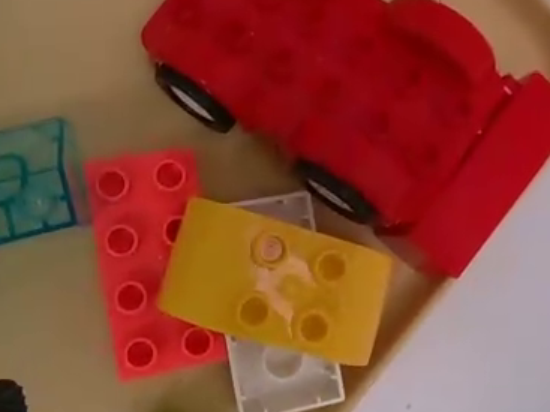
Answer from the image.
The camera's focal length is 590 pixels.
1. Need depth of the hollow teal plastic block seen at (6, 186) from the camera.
14.7 centimetres.
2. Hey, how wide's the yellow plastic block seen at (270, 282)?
3.0 centimetres.
